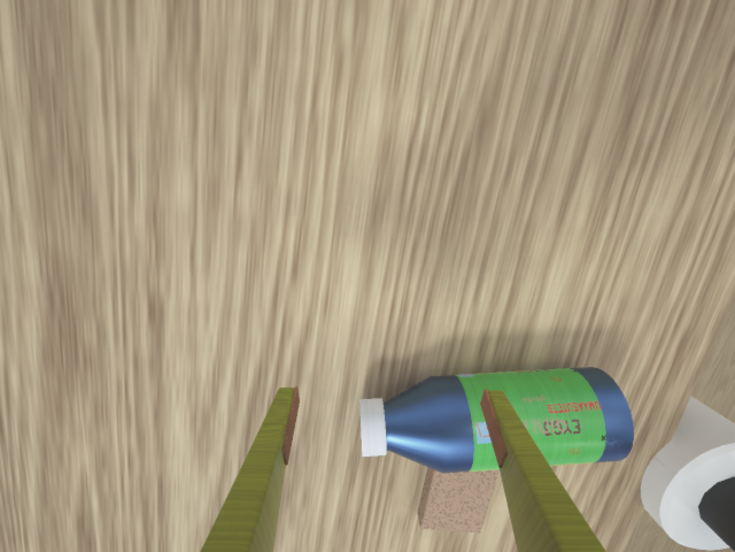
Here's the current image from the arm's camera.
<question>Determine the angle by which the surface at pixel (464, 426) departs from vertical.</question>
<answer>58°</answer>
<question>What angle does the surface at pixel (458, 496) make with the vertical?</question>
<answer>90°</answer>
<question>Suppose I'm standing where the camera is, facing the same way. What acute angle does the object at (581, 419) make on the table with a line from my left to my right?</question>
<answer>2°</answer>
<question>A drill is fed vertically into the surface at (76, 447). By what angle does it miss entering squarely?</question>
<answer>0°</answer>
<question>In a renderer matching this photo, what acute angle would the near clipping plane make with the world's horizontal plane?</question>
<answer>16°</answer>
